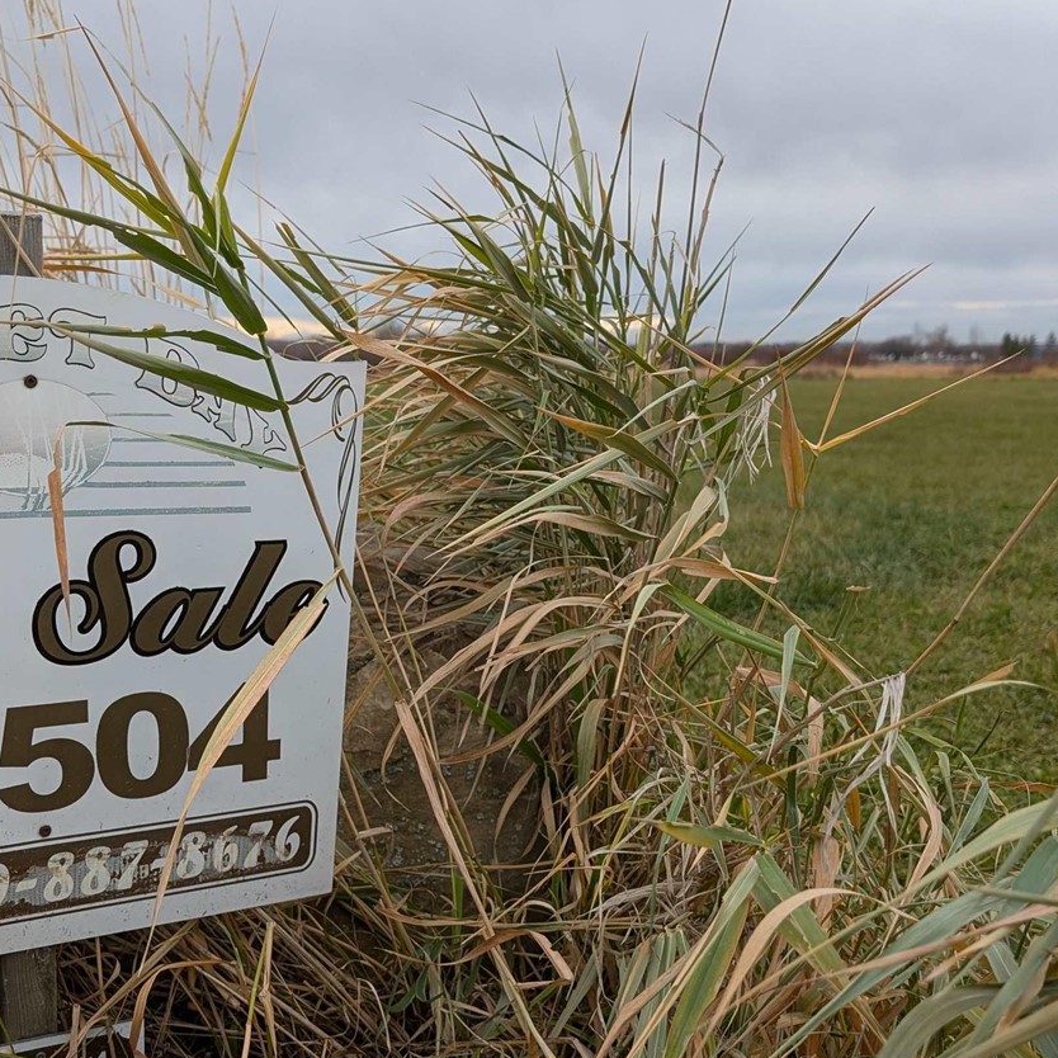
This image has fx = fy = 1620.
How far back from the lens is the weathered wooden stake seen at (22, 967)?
about 52.5 inches
